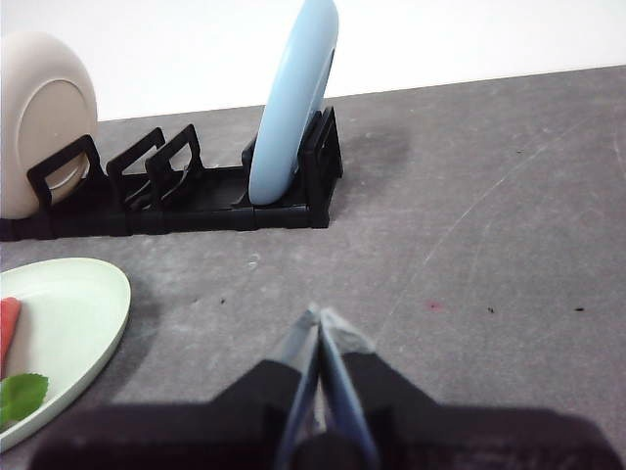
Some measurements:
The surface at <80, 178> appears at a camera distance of 0.53m.
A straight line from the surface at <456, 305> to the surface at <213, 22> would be 0.65m long.
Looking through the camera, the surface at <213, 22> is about 0.74m away.
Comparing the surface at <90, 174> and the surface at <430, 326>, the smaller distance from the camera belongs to the surface at <430, 326>.
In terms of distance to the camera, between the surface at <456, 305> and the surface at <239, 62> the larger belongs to the surface at <239, 62>.
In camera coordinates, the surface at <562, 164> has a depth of 0.44m.
